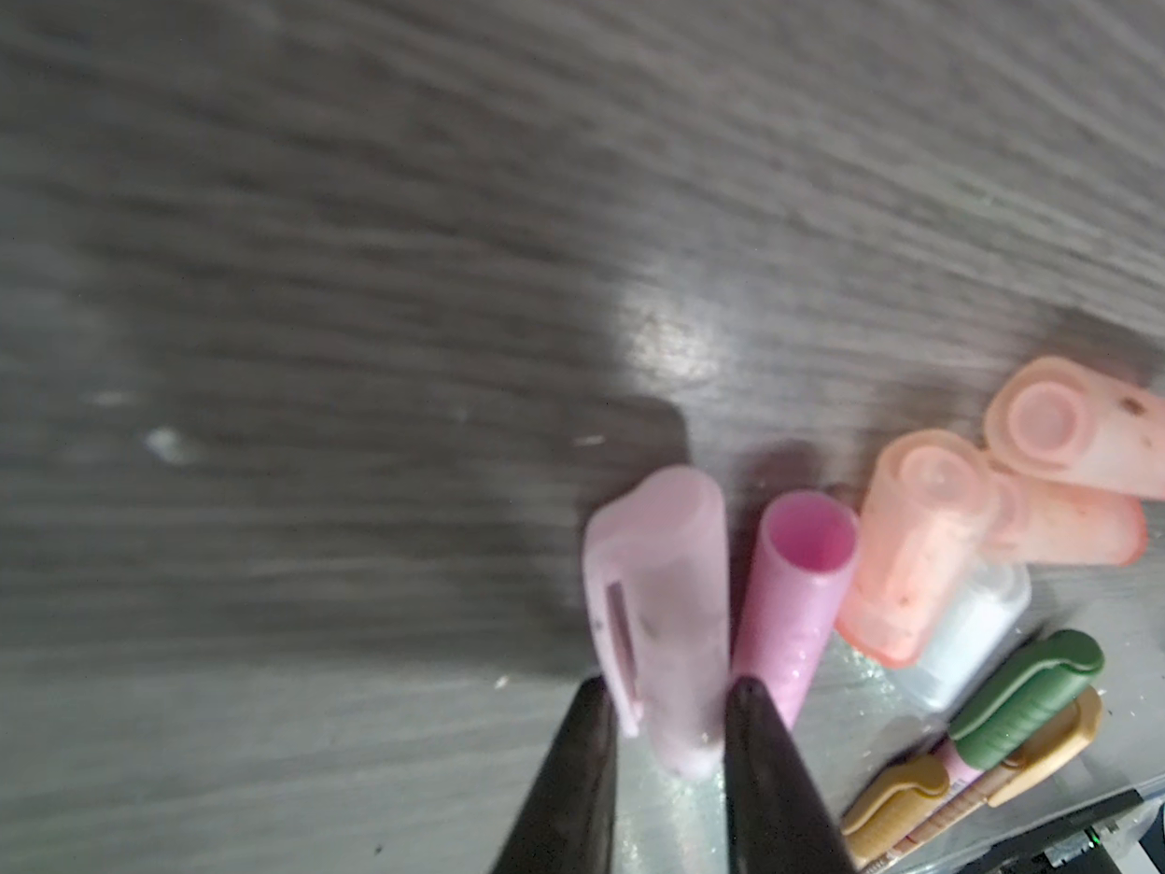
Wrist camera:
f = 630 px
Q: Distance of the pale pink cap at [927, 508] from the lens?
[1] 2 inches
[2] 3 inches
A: [2] 3 inches
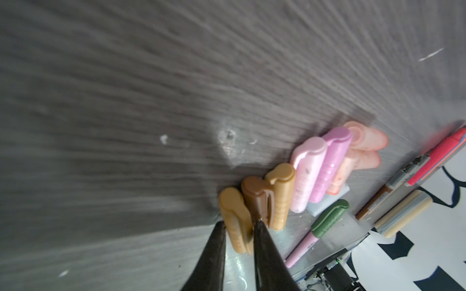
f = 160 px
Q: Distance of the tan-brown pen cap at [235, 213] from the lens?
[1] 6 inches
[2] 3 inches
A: [2] 3 inches
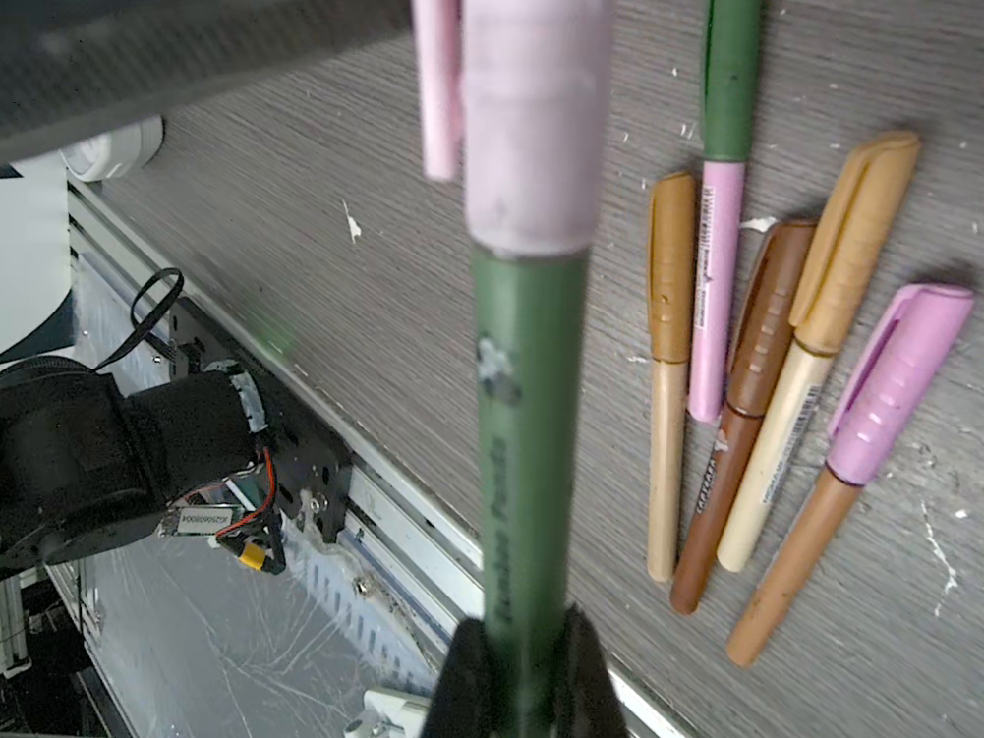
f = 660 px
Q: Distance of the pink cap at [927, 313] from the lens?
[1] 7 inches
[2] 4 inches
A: [1] 7 inches
